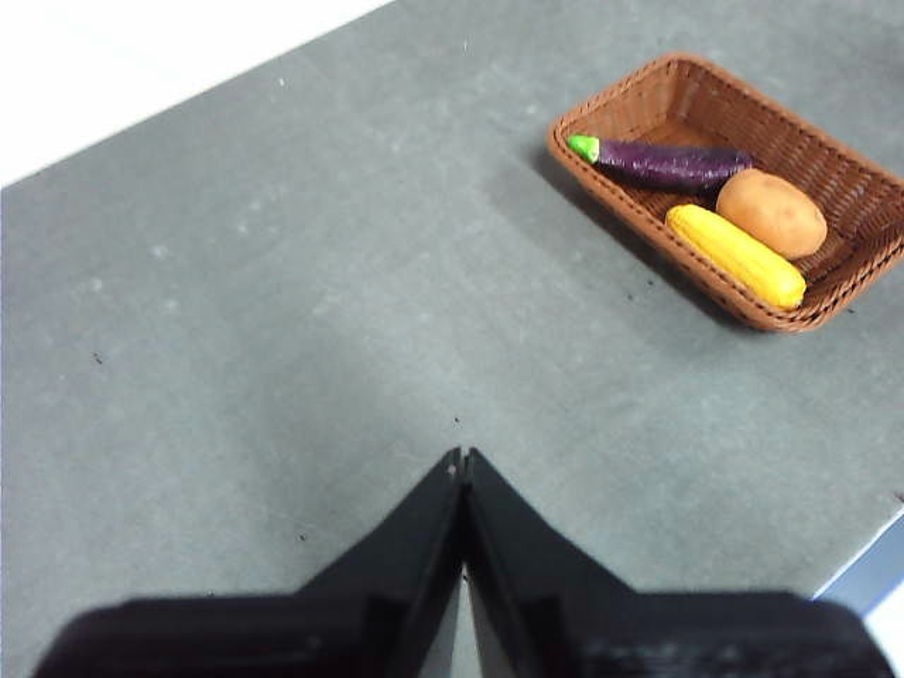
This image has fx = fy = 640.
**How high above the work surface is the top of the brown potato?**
6 cm.

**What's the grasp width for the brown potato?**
5 cm.

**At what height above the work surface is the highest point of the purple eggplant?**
6 cm.

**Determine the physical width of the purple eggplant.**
4 cm.

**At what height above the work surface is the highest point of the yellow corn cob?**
6 cm.

